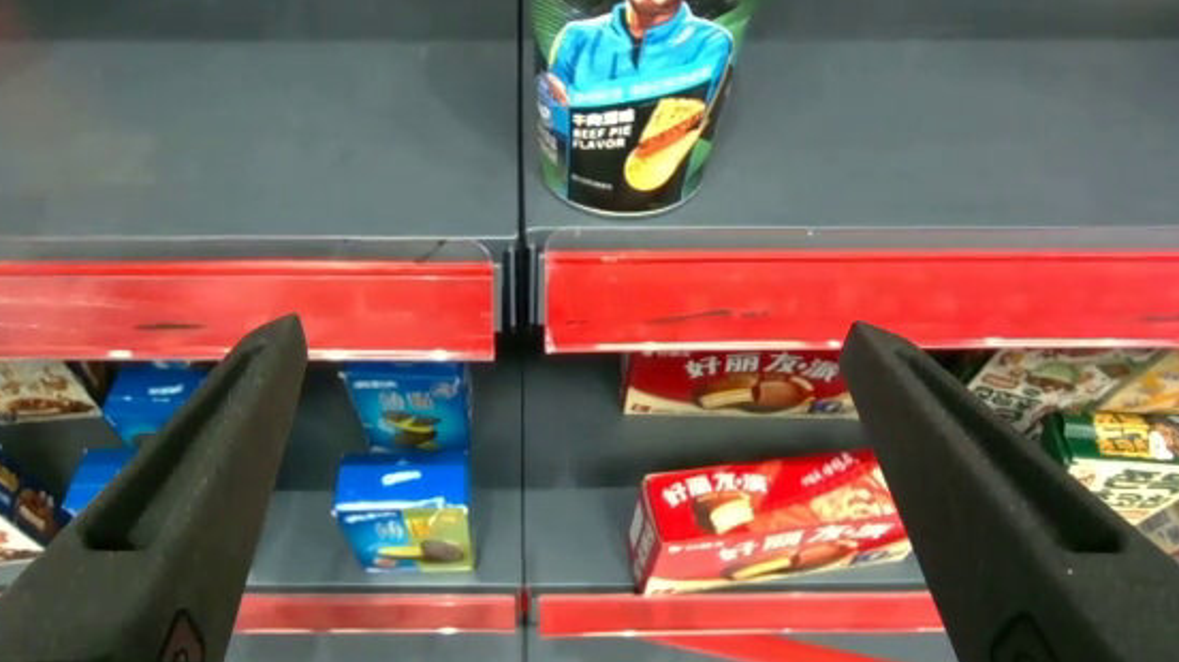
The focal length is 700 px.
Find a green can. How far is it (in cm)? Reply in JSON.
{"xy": [639, 35], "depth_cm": 20.0}
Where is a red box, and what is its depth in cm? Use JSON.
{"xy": [737, 524], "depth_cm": 47.6}
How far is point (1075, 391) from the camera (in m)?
0.482
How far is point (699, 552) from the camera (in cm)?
47.9
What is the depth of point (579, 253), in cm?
24.5
